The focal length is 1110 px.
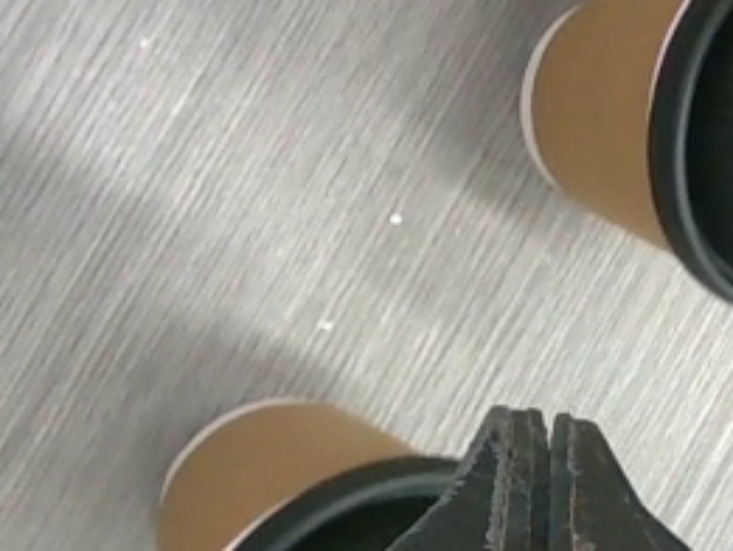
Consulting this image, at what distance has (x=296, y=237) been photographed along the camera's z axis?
11.81 inches

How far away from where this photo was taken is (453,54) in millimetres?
304

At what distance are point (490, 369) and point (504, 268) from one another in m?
0.03

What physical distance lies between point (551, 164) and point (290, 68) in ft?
0.24

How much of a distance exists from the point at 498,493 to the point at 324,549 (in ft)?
0.35

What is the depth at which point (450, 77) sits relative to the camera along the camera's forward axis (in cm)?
30.5

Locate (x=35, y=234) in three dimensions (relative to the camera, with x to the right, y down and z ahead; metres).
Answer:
(-0.077, -0.009, 0.280)

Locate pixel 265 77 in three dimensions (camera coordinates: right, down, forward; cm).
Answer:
(-2.4, -5.0, 29.0)

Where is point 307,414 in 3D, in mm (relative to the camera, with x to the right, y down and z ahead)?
(-14, 36, 288)

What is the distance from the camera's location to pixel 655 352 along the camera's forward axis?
0.34 metres

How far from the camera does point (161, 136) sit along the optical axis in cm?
28.5

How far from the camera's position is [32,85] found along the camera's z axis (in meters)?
0.27

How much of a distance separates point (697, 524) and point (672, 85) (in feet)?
0.63

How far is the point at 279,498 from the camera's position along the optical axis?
0.22 metres

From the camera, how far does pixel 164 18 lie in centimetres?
27.9

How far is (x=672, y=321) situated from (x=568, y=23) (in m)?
0.10

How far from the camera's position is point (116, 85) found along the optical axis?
27.9 cm

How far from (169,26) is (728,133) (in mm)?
139
